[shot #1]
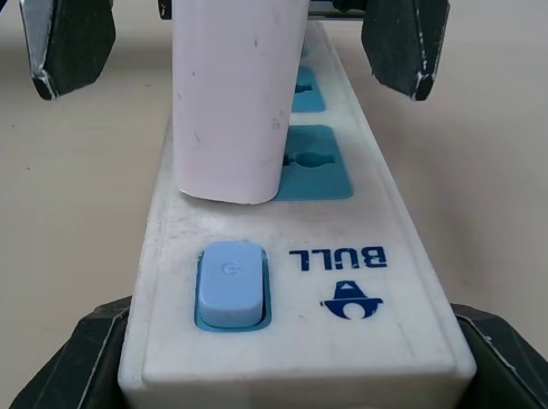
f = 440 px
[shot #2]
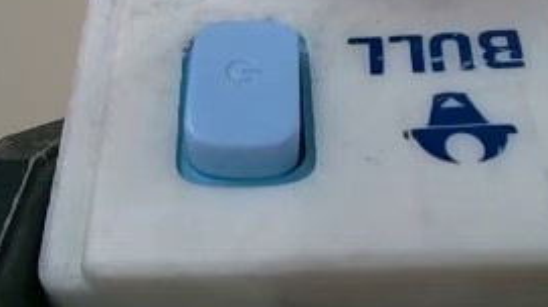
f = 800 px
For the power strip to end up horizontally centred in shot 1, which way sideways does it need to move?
left

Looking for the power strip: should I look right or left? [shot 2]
right

